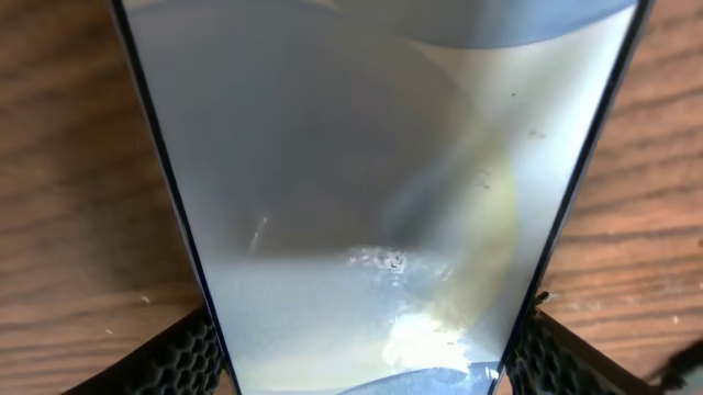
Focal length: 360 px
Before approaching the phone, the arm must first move one centimetre to the right and six centimetres up.
